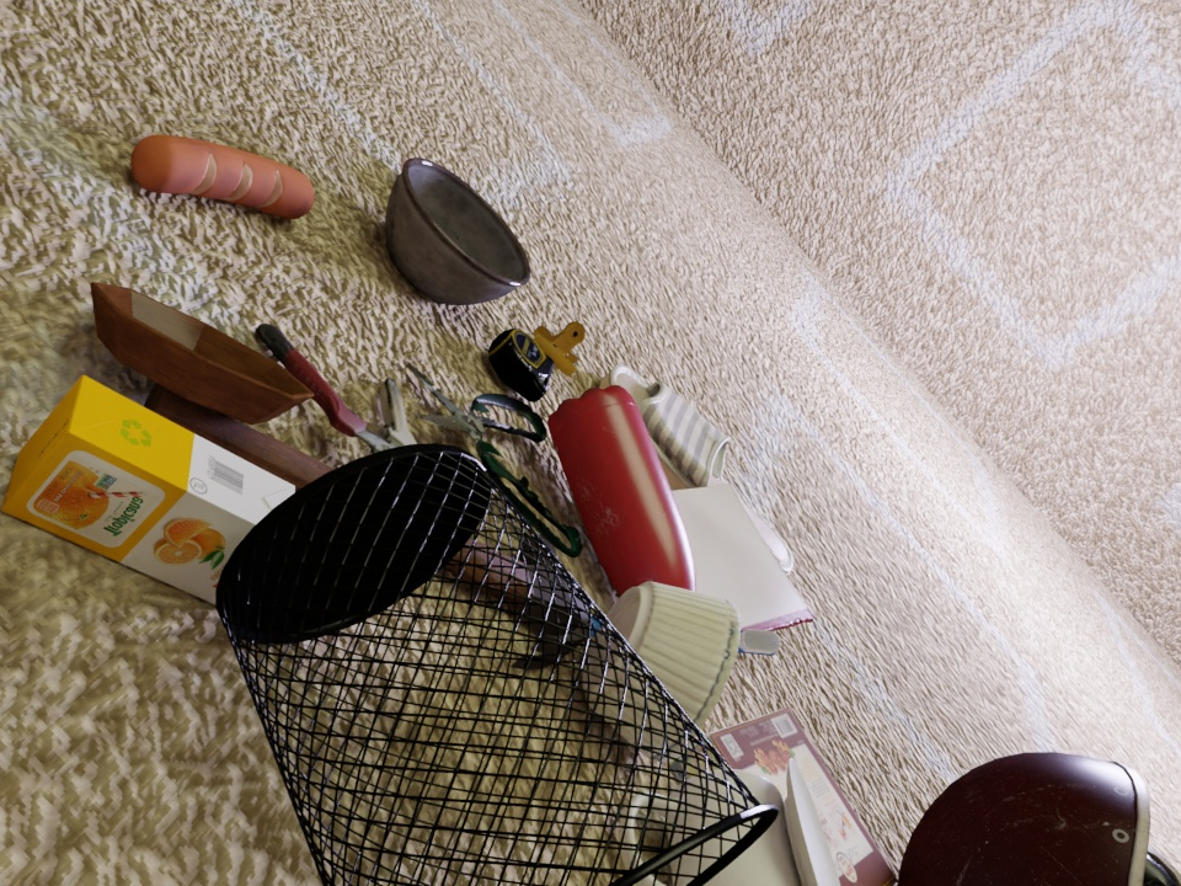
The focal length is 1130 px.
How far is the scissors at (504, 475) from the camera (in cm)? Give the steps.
Edges: (404, 365), (583, 544)
Real span across the line of sight ≈ 19.3 cm
Span in the image = √((583 − 404)² + (544 − 365)²) = 253 px
Distance from the camera = focal length × real span / span in the image = 1130 × 19.3 / 253 = 86.2 cm
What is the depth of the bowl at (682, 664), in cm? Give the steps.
Edges: (691, 590), (626, 741)
Real span across the line of sight ≈ 10.7 cm
Span in the image = √((691 − 626)² + (741 − 590)²) = 164 px
Distance from the camera = focal length × real span / span in the image = 1130 × 10.7 / 164 = 73.7 cm
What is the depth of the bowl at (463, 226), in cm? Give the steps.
Edges: (404, 163), (524, 284)
Real span across the line of sight ≈ 14.9 cm
Span in the image = √((524 − 404)² + (284 − 163)²) = 170 px
Distance from the camera = focal length × real span / span in the image = 1130 × 14.9 / 170 = 99.0 cm
